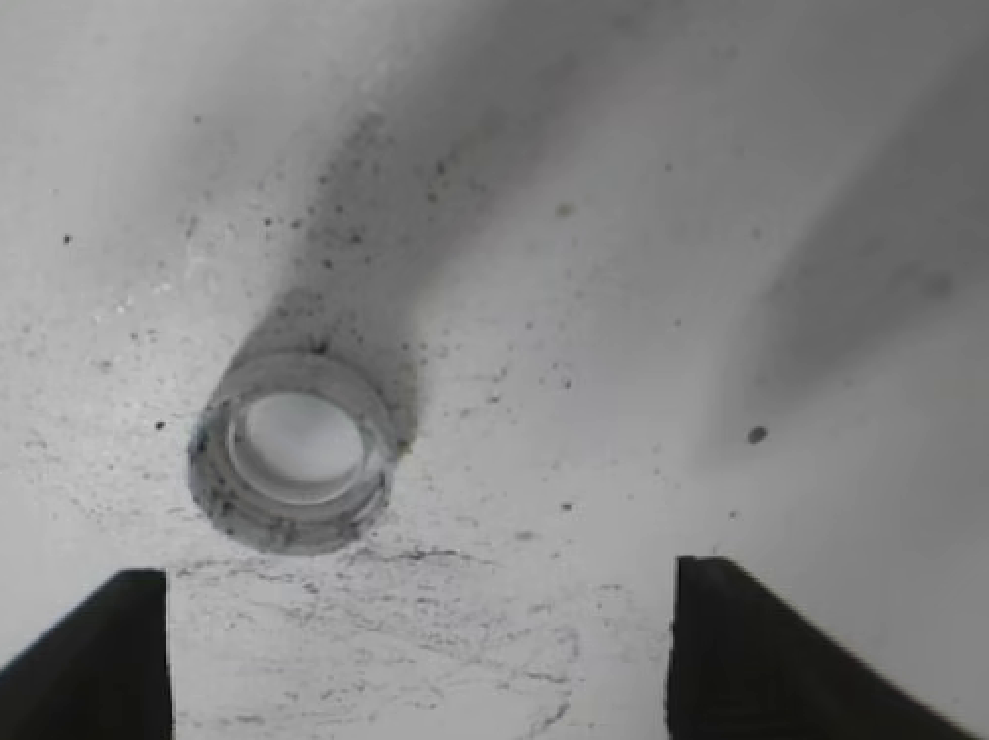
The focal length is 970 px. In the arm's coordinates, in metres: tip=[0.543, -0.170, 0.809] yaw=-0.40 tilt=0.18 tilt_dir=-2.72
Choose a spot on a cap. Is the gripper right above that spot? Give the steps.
Cap: at (295, 454)
Spot straight below the gripper: (446, 489)
Gap right in the picture ≈ -0.024 m
Gap up in the picture ≈ 0.005 m
Picture right, in the arm's axes = (cos(yaw), sin(yaw)) = (cos(-0.40), sin(-0.40)) = (0.921, -0.389)
Picture up, in the arm's axes = (-sin(yaw), cos(yaw)) = (0.389, 0.921)
Move = gap right × picture right + gap up × picture up = -0.024 × (0.921, -0.389) + 0.005 × (0.389, 0.921) = (-0.020, 0.014) m
New position = tip + move = (0.543, -0.170) + (-0.020, 0.014) = (0.523, -0.156) m
Distance to move = √((-0.020)² + 0.014²) = 0.024 m
Lined up (within 0.02 m)? 0.024 ≥ 0.02, so no
